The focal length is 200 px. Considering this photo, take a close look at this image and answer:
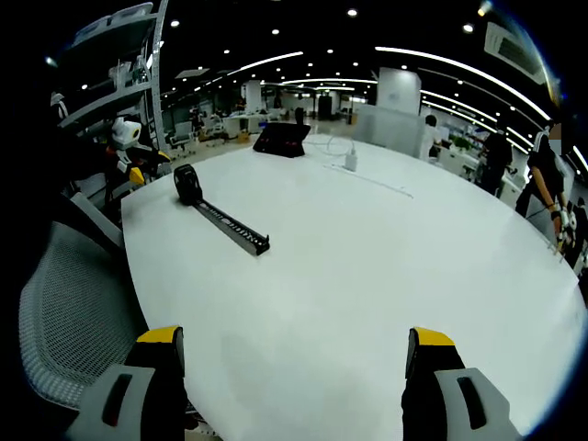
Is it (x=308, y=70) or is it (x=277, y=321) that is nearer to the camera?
(x=277, y=321)

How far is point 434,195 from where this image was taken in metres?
0.460

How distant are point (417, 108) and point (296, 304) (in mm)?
5390

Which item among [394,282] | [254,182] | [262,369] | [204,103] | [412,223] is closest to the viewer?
[262,369]

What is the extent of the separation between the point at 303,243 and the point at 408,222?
0.221 metres

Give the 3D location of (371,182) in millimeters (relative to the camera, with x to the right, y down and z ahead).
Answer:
(205, -142, 491)

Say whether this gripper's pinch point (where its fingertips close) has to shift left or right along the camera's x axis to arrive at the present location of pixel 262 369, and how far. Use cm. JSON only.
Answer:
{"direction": "left", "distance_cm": 3.5}

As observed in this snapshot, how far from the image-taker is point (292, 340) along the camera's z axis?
0.564 ft

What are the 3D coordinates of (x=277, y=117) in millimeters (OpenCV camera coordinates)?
(-512, -3221, 4634)

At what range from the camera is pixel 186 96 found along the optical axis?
387.3cm

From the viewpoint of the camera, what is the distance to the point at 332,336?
0.175m

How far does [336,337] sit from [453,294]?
187mm

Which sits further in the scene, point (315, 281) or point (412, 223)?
point (412, 223)

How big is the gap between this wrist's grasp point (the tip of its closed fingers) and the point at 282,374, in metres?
0.069

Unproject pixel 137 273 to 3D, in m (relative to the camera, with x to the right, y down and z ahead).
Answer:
(-0.249, 0.061, 0.225)

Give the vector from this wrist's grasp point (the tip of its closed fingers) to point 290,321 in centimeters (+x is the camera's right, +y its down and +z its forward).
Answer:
(-1.0, 2.9, 6.4)

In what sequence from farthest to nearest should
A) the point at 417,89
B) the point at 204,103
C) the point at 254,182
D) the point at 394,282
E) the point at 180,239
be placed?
the point at 204,103 → the point at 417,89 → the point at 254,182 → the point at 180,239 → the point at 394,282

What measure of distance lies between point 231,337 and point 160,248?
211 mm

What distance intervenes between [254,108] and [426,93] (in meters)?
5.166

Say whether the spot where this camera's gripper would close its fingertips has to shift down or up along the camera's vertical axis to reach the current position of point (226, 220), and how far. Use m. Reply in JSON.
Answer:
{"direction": "up", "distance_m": 0.085}

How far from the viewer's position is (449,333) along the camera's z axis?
15.8cm

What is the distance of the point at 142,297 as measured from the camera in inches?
7.61

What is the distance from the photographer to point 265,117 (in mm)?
3937

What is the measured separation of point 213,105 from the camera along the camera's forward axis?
4429mm

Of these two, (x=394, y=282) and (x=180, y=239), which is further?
(x=180, y=239)

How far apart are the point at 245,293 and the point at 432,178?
2.411 feet

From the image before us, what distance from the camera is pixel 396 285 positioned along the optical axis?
0.223 meters
